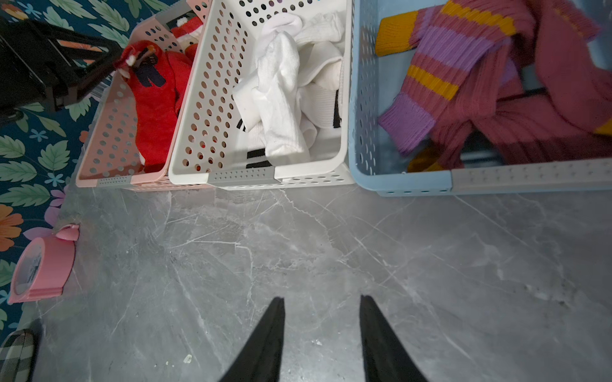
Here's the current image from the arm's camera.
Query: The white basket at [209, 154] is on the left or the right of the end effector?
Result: Left, I think.
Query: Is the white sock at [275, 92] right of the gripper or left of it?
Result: left
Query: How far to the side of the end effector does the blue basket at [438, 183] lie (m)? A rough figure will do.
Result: It's 0.08 m right.
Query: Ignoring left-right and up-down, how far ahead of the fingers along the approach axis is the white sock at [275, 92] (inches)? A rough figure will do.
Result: 7 in ahead.
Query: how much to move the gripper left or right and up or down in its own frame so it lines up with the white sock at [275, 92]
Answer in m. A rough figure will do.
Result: Move 0.04 m left and 0.07 m up.
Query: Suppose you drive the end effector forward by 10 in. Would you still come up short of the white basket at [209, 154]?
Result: nope
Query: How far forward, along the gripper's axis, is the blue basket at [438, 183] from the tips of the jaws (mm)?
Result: About 61 mm, forward only.
